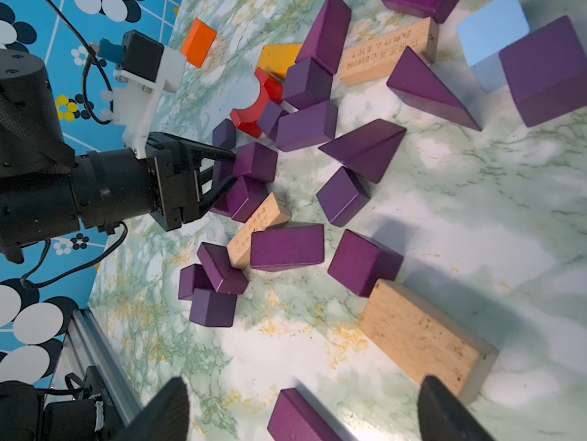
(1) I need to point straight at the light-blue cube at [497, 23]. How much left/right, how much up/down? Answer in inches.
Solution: right 4.1 inches, up 3.5 inches
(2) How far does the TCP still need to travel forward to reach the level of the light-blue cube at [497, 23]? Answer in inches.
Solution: 5.2 inches
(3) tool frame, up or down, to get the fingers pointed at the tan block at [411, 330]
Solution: down
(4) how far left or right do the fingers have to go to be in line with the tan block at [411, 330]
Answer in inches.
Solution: right 2.2 inches
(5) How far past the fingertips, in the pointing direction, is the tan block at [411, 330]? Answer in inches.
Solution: 2.3 inches
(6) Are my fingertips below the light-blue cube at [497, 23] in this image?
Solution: yes
